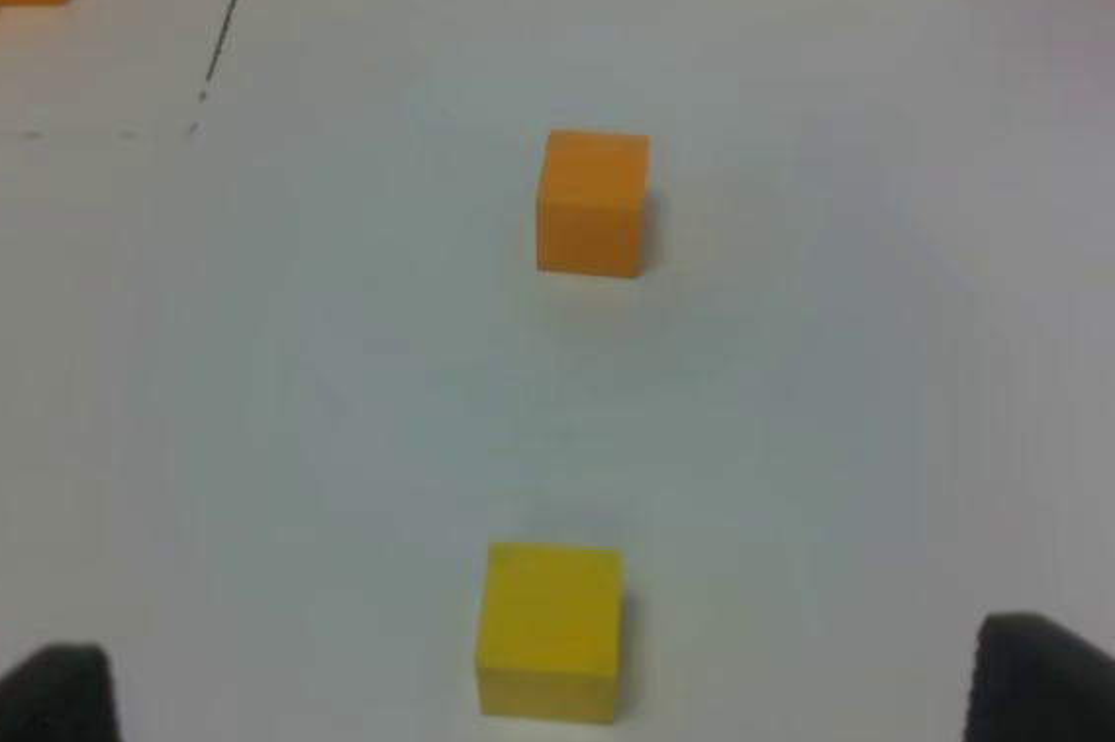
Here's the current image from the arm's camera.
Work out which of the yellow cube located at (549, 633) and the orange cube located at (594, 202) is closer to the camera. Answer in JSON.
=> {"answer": "yellow cube"}
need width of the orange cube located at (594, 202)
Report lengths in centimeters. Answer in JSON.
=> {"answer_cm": 3.3}
